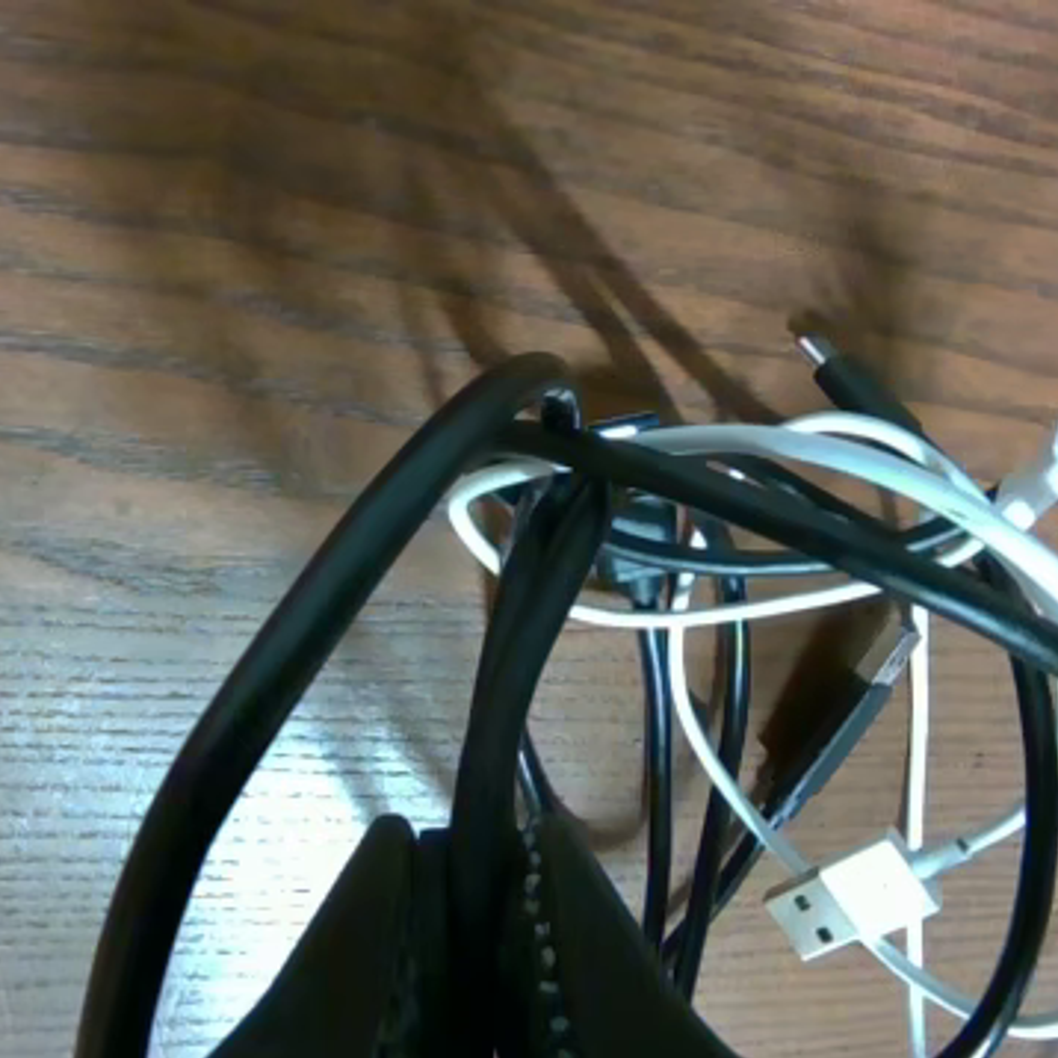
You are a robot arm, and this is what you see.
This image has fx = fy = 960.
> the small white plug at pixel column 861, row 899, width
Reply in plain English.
To grasp the small white plug at pixel column 861, row 899, the gripper must open about 14 mm.
